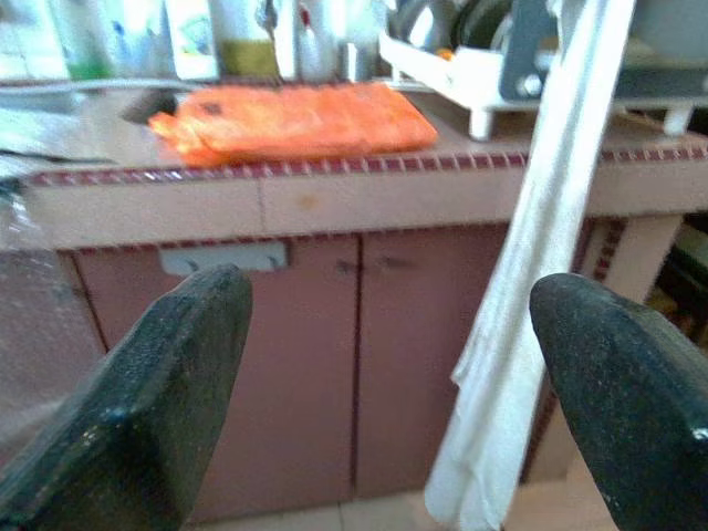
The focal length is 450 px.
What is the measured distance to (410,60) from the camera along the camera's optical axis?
2.132ft

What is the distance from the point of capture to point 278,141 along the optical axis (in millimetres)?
432

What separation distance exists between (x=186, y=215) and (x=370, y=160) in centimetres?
19.3

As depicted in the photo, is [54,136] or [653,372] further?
[54,136]

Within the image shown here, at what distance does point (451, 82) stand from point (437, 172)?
132 mm

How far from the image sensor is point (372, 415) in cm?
74.9

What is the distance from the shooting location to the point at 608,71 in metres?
0.40

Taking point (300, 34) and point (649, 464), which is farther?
point (300, 34)

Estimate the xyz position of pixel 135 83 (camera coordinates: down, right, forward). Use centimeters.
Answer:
(-29.6, -36.5, 74.3)

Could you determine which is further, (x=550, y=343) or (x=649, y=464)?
(x=550, y=343)

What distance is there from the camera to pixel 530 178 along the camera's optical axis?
46.7 centimetres

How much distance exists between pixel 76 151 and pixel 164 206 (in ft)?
0.32

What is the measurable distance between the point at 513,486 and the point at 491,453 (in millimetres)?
62

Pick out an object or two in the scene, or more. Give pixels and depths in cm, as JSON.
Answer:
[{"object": "cabinet doors", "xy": [332, 365], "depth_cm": 66.5}, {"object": "orange bag", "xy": [292, 121], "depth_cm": 43.7}]

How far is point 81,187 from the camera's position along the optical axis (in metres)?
0.41

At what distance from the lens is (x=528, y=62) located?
17.85 inches

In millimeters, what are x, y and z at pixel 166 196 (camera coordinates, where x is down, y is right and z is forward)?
(-62, -181, 432)

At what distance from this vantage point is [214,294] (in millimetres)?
80
